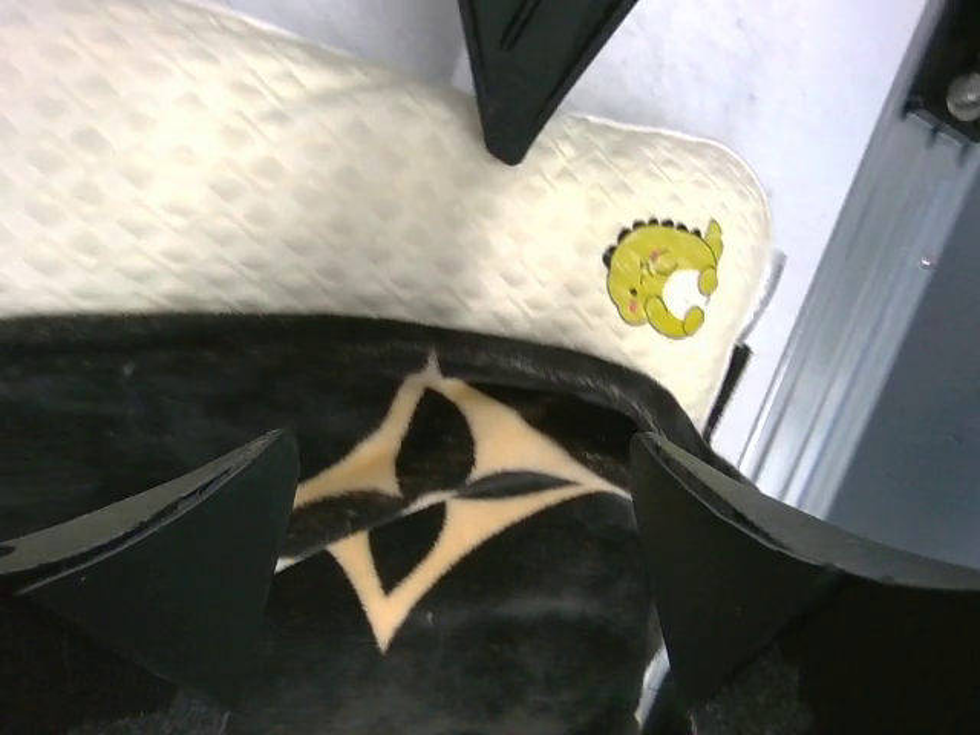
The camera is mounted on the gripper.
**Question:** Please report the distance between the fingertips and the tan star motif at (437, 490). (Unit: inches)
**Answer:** 3.7

